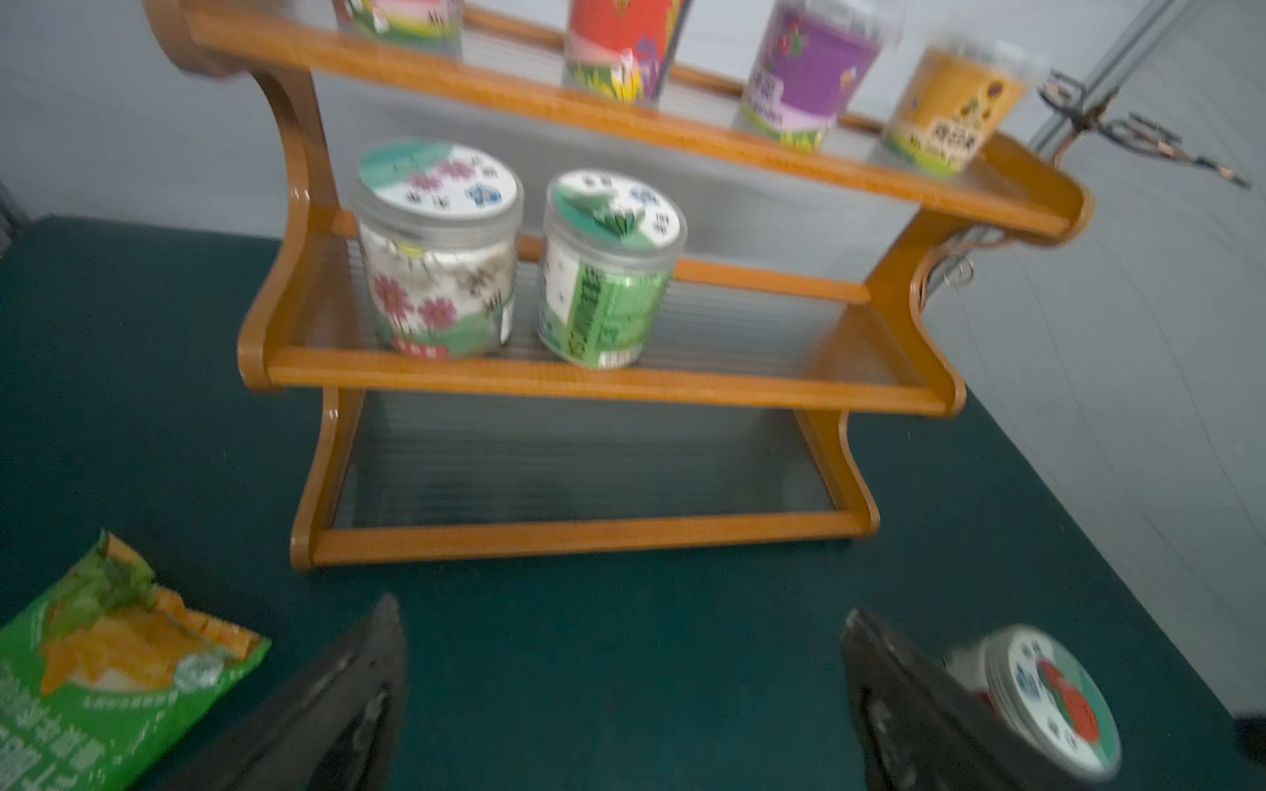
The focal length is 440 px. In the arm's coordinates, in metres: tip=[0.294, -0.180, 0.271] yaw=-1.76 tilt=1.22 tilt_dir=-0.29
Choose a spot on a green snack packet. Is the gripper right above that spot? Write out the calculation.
Green snack packet: at (116, 666)
Going straight down, the gripper lands at: (518, 750)
Error right in the image ≈ -0.214 m
Error up in the image ≈ 0.025 m
Image right, in the arm's axes = (cos(yaw), sin(yaw)) = (cos(-1.76), sin(-1.76)) = (-0.188, -0.982)
Image up, in the arm's axes = (-sin(yaw), cos(yaw)) = (0.982, -0.188)
Move = error right * image right + error up * image up = -0.214 * (-0.188, -0.982) + 0.025 * (0.982, -0.188) = (0.065, 0.205) m
Goal = tip + move = (0.294, -0.180) + (0.065, 0.205) = (0.359, 0.025) m
Length of the move = sqrt(0.065^2 + 0.205^2) = 0.215 m
Lined up (within 0.02 m)? 0.215 >= 0.02, so no
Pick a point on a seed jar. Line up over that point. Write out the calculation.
Seed jar: at (613, 226)
Going straight down, the gripper lands at: (518, 750)
Error right in the image ≈ -0.001 m
Error up in the image ≈ 0.192 m
Image right, in the arm's axes = (cos(yaw), sin(yaw)) = (cos(-1.76), sin(-1.76)) = (-0.188, -0.982)
Image up, in the arm's axes = (-sin(yaw), cos(yaw)) = (0.982, -0.188)
Move = error right * image right + error up * image up = -0.001 * (-0.188, -0.982) + 0.192 * (0.982, -0.188) = (0.189, -0.035) m
Goal = tip + move = (0.294, -0.180) + (0.189, -0.035) = (0.483, -0.215) m
Length of the move = sqrt(0.189^2 + (-0.035)^2) = 0.192 m
Lined up to begin with (within 0.02 m)? 0.192 >= 0.02, so no
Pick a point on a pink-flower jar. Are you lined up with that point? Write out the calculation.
Pink-flower jar: at (437, 199)
Going straight down, the gripper lands at: (518, 750)
Error right in the image ≈ -0.086 m
Error up in the image ≈ 0.175 m
Image right, in the arm's axes = (cos(yaw), sin(yaw)) = (cos(-1.76), sin(-1.76)) = (-0.188, -0.982)
Image up, in the arm's axes = (-sin(yaw), cos(yaw)) = (0.982, -0.188)
Move = error right * image right + error up * image up = -0.086 * (-0.188, -0.982) + 0.175 * (0.982, -0.188) = (0.188, 0.052) m
Goal = tip + move = (0.294, -0.180) + (0.188, 0.052) = (0.482, -0.128) m
Length of the move = sqrt(0.188^2 + 0.052^2) = 0.195 m
Lined up (within 0.02 m)? 0.195 >= 0.02, so no
